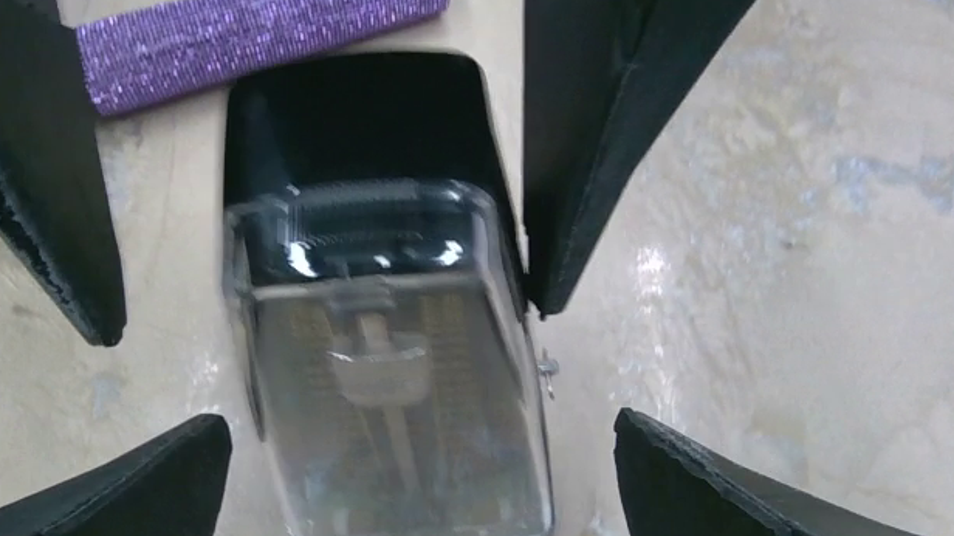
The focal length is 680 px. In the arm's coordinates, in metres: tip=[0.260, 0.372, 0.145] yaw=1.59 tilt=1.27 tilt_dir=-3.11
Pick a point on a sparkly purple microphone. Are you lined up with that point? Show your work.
Sparkly purple microphone: pixel (175, 48)
Where the gripper would land, going straight down: (414, 464)
Offset right in the image ~ -0.116 m
Offset up in the image ~ 0.219 m
Image right, in the arm's axes = (cos(yaw), sin(yaw)) = (cos(1.59), sin(1.59)) = (-0.019, 1.000)
Image up, in the arm's axes = (-sin(yaw), cos(yaw)) = (-1.000, -0.019)
Move = offset right * image right + offset up * image up = -0.116 * (-0.019, 1.000) + 0.219 * (-1.000, -0.019) = (-0.217, -0.120) m
New position = tip + move = (0.260, 0.372) + (-0.217, -0.120) = (0.043, 0.252) m
Length of the move = sqrt((-0.217)**2 + (-0.120)**2) = 0.248 m
Lined up (within 0.02 m)? 0.248 >= 0.02, so no
